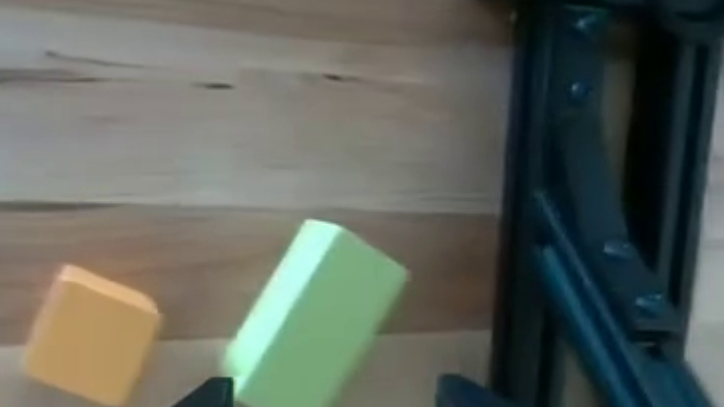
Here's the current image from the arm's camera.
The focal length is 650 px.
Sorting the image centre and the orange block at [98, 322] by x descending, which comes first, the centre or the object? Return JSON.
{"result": "the centre"}

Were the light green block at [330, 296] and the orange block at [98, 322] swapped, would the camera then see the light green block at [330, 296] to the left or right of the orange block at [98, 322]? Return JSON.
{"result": "left"}

